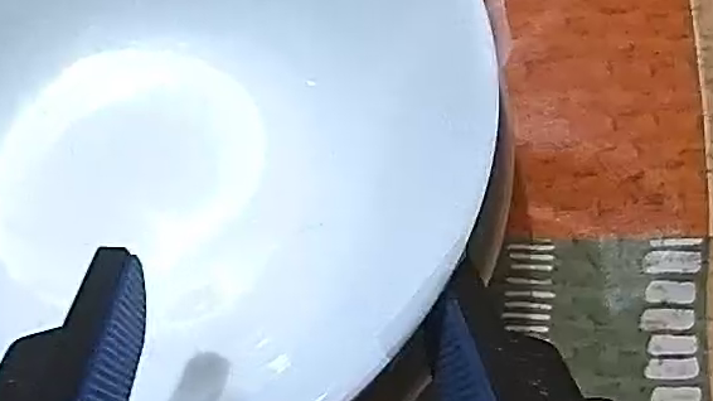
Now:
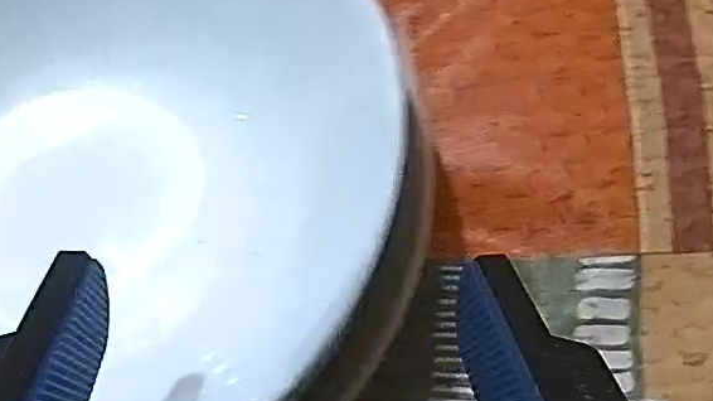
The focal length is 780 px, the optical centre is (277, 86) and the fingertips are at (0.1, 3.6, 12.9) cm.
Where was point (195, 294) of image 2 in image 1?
[251, 273]
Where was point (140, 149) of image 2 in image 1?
[193, 118]
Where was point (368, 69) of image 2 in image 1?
[455, 28]
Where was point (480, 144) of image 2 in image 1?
[549, 120]
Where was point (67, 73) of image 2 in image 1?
[114, 34]
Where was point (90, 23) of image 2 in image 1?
out of view
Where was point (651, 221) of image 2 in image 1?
out of view
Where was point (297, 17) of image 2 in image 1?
out of view
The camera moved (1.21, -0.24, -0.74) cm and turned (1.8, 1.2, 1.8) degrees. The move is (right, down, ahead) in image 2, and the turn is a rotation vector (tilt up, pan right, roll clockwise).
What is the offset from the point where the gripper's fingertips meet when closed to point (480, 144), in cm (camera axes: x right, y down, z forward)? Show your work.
Match in image 1: (549, 120)
Lens distortion: too large to triangulate
Estimated depth ≈ 18.9 cm
Right of the camera = (x - centre x) × depth / focal length = (480 - 277) × 18.9 / 780 = 4.9 cm
Down from the camera = (y - centre y) × depth / focal length = (144 - 86) × 18.9 / 780 = 1.4 cm
From the fingertips = (right, down, depth) - fingertips = (4.9, 1.4, 18.9) - (0.1, 3.6, 12.9) = (4.8, -2.2, 6.0) cm
Between the fingers? no
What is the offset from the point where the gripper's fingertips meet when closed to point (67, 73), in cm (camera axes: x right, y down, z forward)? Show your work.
Match in image 1: (114, 34)
Lens distortion: too large to triangulate
Estimated depth ≈ 19.2 cm
Right of the camera = (x - centre x) × depth / focal length = (67 - 277) × 19.2 / 780 = -5.2 cm
Down from the camera = (y - centre y) × depth / focal length = (73 - 86) × 19.2 / 780 = -0.3 cm
From the fingertips = (right, down, depth) - fingertips = (-5.2, -0.3, 19.2) - (0.1, 3.6, 12.9) = (-5.3, -3.9, 6.3) cm
Between the fingers? no
